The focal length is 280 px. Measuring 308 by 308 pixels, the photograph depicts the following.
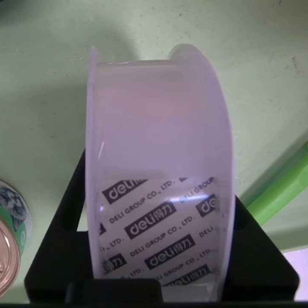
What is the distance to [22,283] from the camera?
17.3 centimetres

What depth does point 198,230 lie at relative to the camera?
0.067 metres

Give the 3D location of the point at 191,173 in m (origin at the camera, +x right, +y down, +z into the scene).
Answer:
(0.009, 0.005, 0.067)

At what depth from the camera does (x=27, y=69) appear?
0.459ft

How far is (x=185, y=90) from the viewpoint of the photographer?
0.077 m

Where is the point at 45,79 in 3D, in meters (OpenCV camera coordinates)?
(-0.059, -0.040, 0.143)

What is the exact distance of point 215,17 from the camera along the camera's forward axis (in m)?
0.150

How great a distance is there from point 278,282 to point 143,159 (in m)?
0.041

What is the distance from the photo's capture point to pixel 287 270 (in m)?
0.068

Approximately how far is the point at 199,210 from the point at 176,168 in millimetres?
11

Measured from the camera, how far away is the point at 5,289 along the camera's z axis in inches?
5.33

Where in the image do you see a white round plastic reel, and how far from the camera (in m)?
(159, 141), 0.068 m

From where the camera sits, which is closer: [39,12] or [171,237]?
[171,237]

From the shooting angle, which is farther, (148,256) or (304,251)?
(304,251)

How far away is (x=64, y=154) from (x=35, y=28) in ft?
0.226

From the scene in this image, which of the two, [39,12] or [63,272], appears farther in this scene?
[39,12]

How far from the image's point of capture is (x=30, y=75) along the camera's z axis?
141 mm
